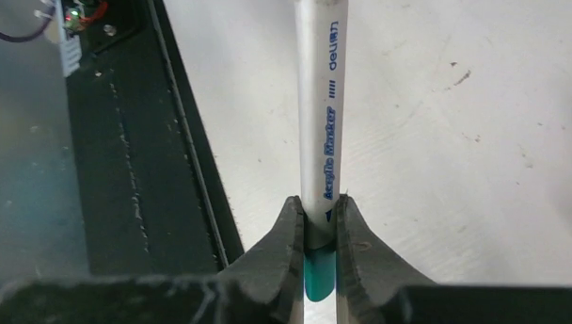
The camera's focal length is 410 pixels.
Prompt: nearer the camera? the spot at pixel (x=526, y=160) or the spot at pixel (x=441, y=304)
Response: the spot at pixel (x=441, y=304)

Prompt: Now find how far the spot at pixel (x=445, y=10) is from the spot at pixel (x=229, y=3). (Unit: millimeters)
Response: 235 mm

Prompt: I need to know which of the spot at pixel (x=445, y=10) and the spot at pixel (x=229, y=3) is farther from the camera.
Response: the spot at pixel (x=229, y=3)

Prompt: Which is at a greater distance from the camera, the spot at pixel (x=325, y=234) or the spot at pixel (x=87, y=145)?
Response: the spot at pixel (x=87, y=145)

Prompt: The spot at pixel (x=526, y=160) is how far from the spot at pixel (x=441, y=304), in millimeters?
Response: 309 mm

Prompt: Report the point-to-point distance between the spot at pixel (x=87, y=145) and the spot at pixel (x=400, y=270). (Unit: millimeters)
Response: 456 mm

